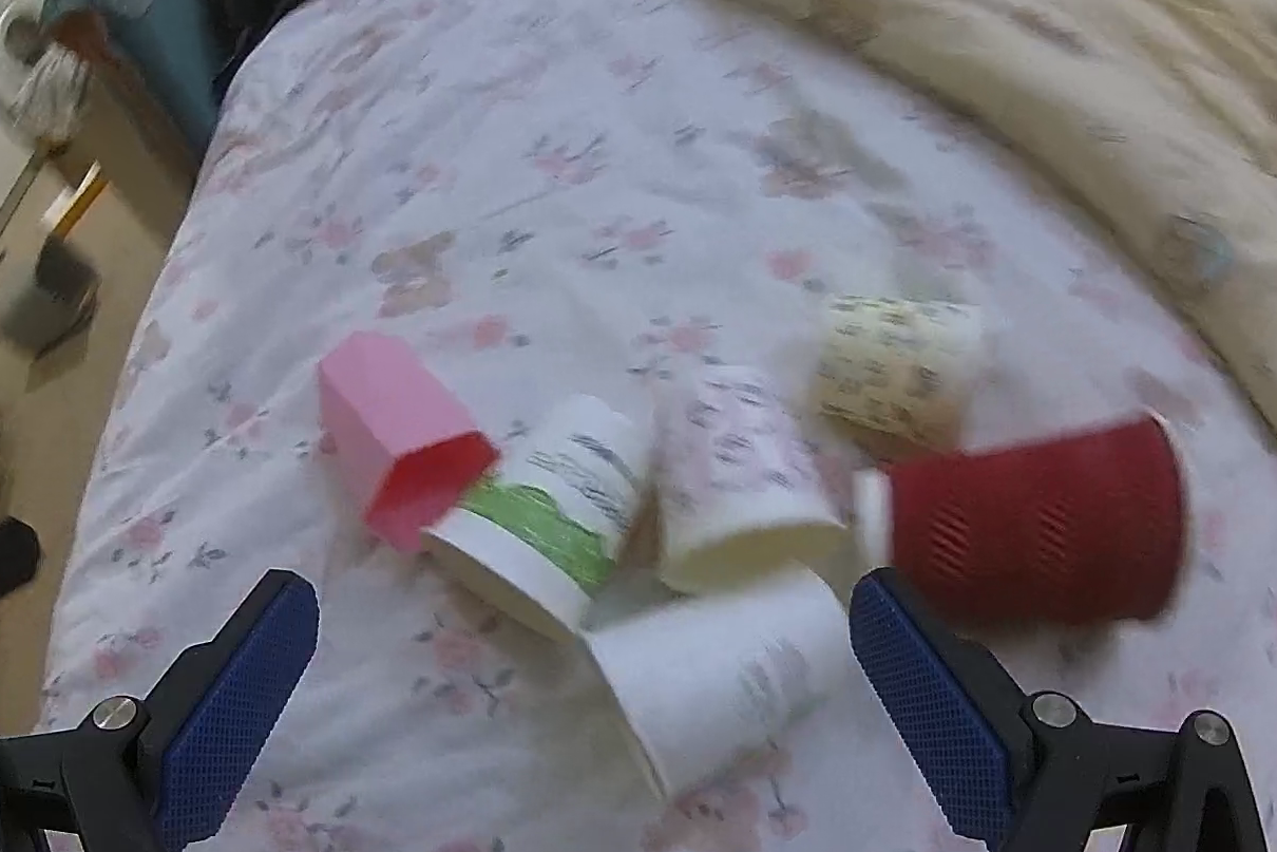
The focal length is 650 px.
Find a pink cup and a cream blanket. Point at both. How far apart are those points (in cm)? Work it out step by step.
Pink cup: pixel (404, 449), depth ≈ 23.7 cm
Cream blanket: pixel (1032, 5), depth ≈ 30.3 cm
Difference in the image plane ≈ 46.6 cm
Depth difference = 30.3 - 23.7 = 6.6 cm
Straight-line distance = sqrt(difference in the image plane^2 + depth difference^2) = sqrt(46.6^2 + 6.6^2) = 47.1 cm
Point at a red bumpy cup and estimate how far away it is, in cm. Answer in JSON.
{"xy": [1037, 528], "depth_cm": 17.9}
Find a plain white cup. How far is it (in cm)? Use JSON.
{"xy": [716, 676], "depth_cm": 18.4}
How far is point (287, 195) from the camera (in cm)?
42.0
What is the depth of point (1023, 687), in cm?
19.9
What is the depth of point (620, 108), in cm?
41.6
